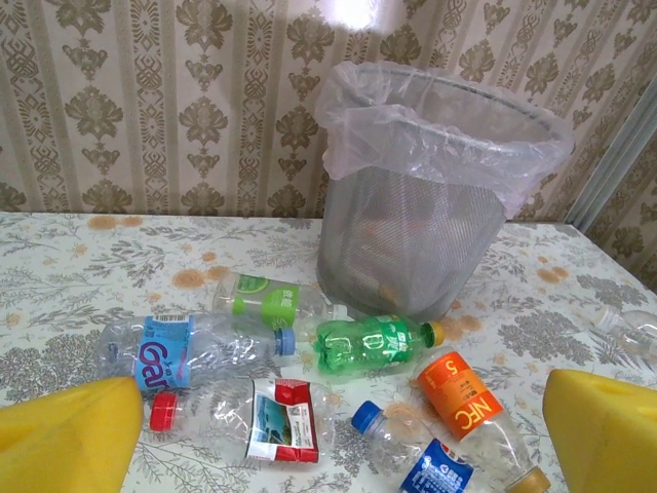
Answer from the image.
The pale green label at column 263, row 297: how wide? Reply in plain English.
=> The pale green label at column 263, row 297: about 5.0 centimeters.
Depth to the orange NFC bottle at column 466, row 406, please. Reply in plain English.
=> It's 40.4 centimeters away.
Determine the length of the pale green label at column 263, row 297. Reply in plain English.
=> Around 7.1 centimeters long.
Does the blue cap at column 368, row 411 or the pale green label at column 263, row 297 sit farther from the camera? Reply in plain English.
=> The pale green label is the farther one.
